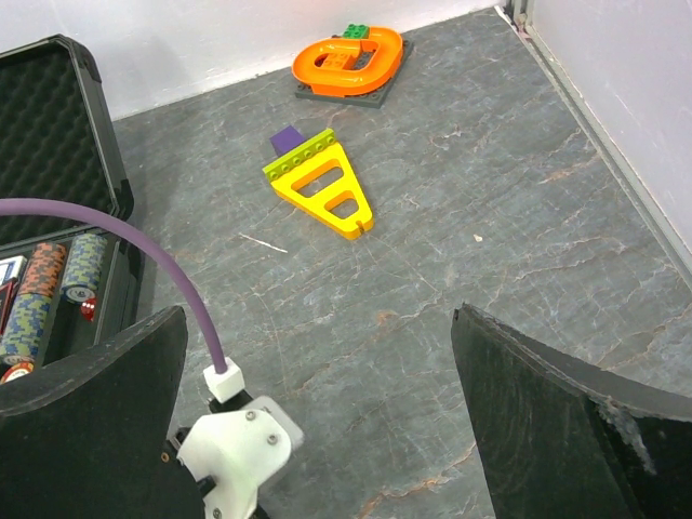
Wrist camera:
I need to know which is nearer the camera, pixel x=682, y=107 or pixel x=18, y=110.
pixel x=682, y=107

Pixel x=448, y=366 — depth (millimeters)? Number only.
412

Depth to pixel x=595, y=242, please. In millimeters, please. Number only.
448

Could you estimate how far pixel x=559, y=172 is from the camera (millimeters)? Number only.
497

